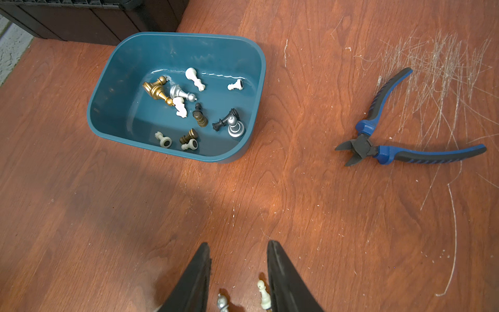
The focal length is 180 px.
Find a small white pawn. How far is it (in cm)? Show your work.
Location: (179, 104)
Edges: (177, 97), (182, 117)
Apparent span = sqrt((182 - 177)^2 + (117 - 97)^2) = 21 px
Real span ≈ 3.2 cm
Distance = focal length * real span / apparent span = 180 * 3.2 / 21 = 27.4 cm
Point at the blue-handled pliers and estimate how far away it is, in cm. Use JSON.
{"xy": [387, 154], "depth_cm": 20.3}
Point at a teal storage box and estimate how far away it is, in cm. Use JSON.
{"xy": [125, 116], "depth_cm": 30.4}
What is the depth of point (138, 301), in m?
0.234
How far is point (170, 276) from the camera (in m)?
0.234
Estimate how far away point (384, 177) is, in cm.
21.8
